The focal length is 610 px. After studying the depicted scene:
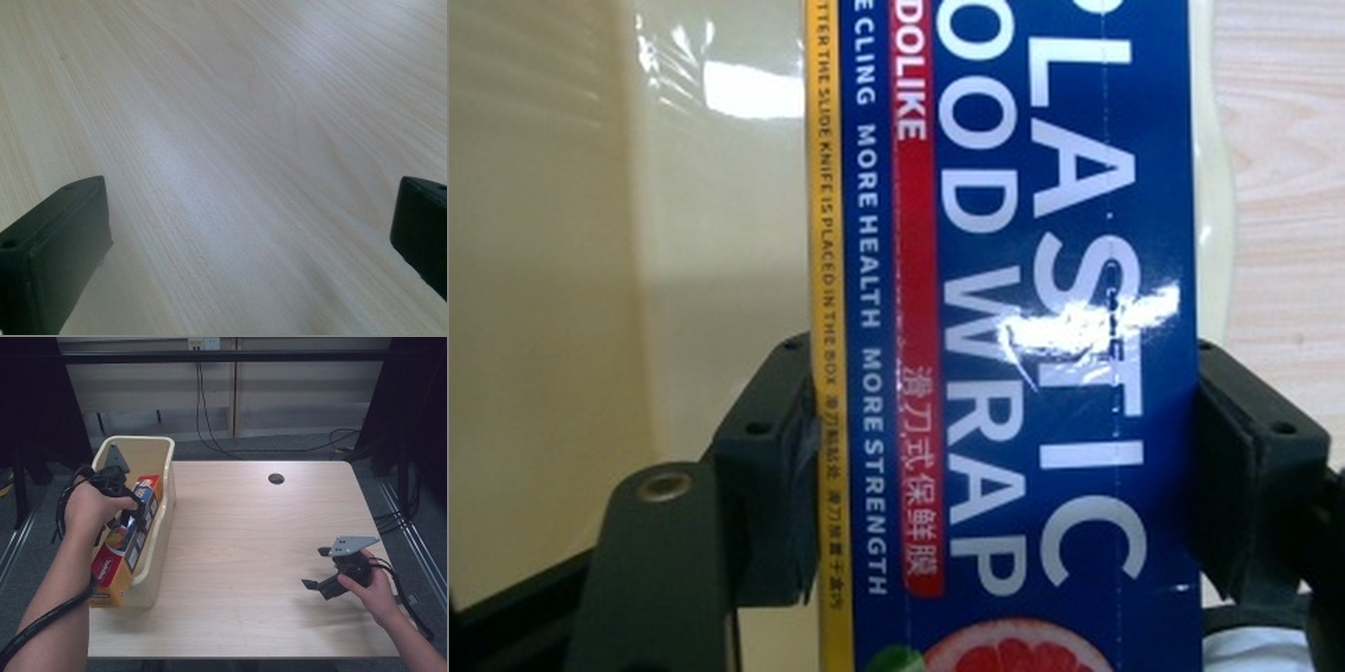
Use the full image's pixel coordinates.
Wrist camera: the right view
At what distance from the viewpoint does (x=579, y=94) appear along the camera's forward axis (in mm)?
197

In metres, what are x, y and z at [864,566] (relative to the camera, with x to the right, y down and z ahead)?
(-0.004, 0.031, 0.082)

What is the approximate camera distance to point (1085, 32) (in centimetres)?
8.1

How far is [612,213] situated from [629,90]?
48 millimetres

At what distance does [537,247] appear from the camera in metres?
0.17

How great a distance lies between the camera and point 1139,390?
8.2 cm

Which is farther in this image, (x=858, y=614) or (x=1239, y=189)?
(x=1239, y=189)

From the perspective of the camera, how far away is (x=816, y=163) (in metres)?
0.08

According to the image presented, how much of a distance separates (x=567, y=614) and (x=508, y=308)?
115mm

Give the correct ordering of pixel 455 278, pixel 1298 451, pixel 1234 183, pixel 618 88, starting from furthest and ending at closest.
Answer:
pixel 1234 183, pixel 618 88, pixel 455 278, pixel 1298 451

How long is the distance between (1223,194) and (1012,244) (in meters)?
0.24

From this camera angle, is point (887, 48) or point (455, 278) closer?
point (887, 48)

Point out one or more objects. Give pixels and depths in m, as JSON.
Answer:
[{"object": "plastic food wrap box", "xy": [1023, 348], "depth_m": 0.082}]

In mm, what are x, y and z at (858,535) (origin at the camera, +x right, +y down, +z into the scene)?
(-5, 27, 82)

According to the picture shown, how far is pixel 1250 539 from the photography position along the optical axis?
7.2 cm

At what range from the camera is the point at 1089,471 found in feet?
0.27

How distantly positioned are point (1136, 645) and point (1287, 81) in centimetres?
27.6

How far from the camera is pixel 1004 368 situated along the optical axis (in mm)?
82
